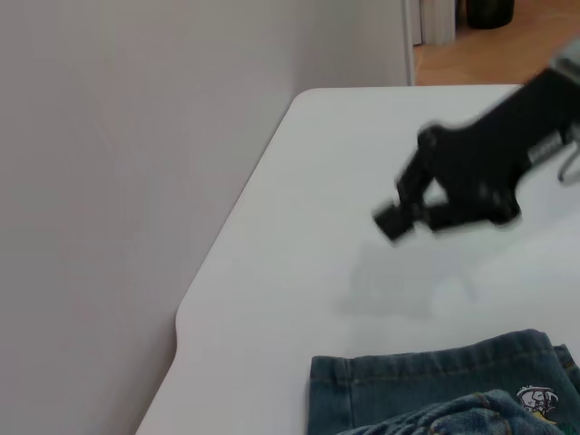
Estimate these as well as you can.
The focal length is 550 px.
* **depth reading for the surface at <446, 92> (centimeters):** 68
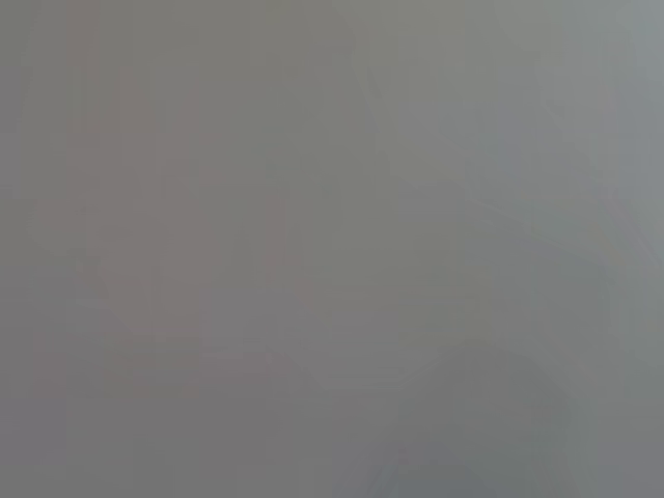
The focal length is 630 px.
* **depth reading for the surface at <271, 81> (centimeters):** 12
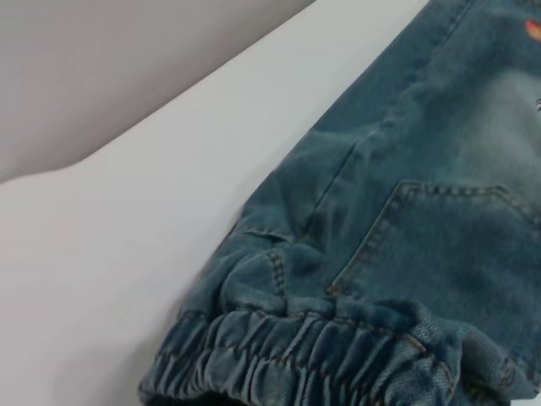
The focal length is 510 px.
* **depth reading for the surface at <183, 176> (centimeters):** 38
